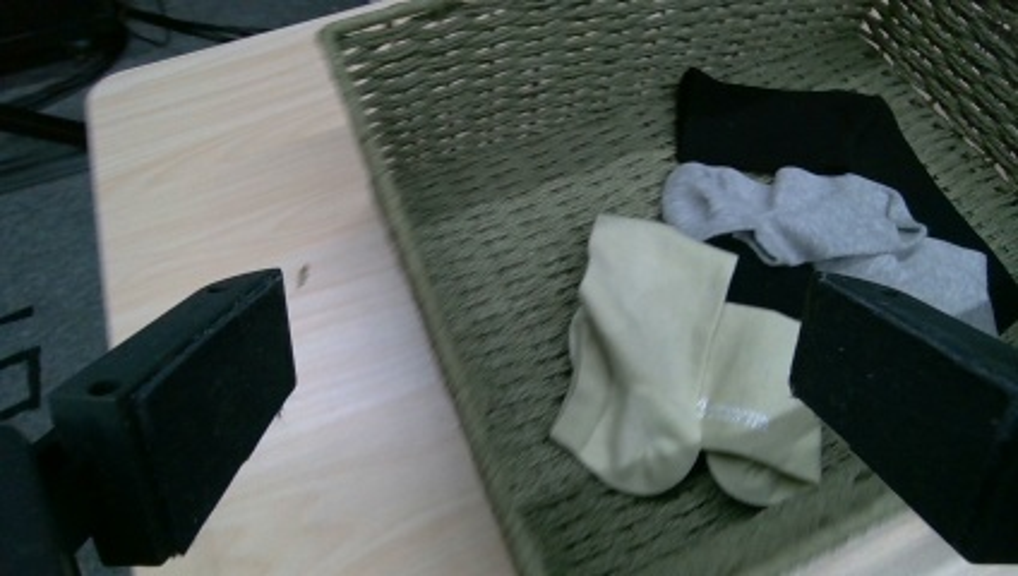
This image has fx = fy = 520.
[request] I need the width of the cream sock at pixel [659, 274].
[reply] ~6.8 centimeters
[request] Measure longest side of the cream sock at pixel [659, 274].
[reply] ~14.0 centimeters
[request] In terms of distance to the camera, which is greater: the cream sock at pixel [659, 274] or the black cloth at pixel [750, 128]?
[reply] the black cloth
